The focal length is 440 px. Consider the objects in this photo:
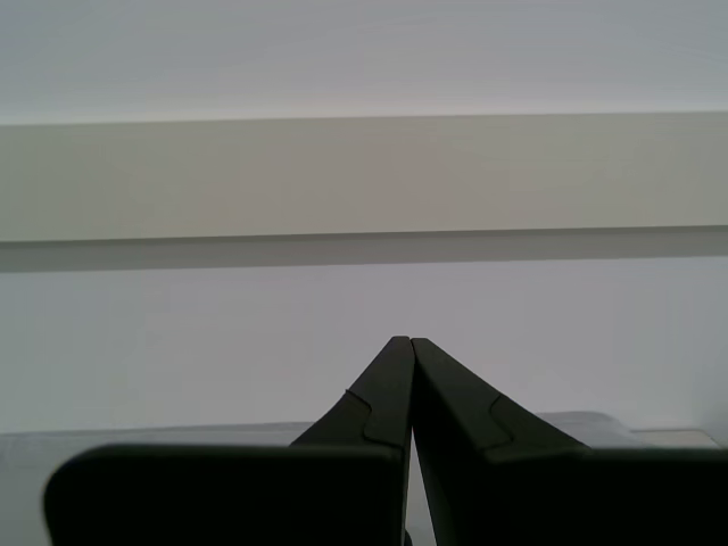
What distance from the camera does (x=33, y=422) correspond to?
1.814ft

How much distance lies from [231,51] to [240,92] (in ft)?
0.11

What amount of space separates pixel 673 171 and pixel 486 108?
188 mm

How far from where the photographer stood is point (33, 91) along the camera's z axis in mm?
395

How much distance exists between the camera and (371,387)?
0.251 feet

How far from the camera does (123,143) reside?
1.261ft

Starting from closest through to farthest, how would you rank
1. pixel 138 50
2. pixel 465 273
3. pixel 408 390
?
pixel 408 390
pixel 138 50
pixel 465 273

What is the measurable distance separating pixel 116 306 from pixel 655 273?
2.013 feet

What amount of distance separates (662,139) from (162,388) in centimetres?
60.1

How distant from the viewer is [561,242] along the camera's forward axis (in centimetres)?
48.5

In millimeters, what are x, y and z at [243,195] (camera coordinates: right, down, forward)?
(-118, -75, 409)

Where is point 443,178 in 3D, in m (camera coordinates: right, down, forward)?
(0.066, -0.090, 0.408)

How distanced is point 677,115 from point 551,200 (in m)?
0.13

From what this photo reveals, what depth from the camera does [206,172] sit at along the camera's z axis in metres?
0.40

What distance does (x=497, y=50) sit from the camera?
397 mm

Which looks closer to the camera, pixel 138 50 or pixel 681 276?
pixel 138 50

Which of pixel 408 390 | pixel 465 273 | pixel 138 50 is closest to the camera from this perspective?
pixel 408 390

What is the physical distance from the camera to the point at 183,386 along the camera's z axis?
538 mm

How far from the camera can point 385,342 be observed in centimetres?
52.9

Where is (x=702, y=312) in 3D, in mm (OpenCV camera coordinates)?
(395, 43, 523)

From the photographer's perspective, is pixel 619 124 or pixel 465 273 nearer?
pixel 619 124

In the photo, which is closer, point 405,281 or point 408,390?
point 408,390

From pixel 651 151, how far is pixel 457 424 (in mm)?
441
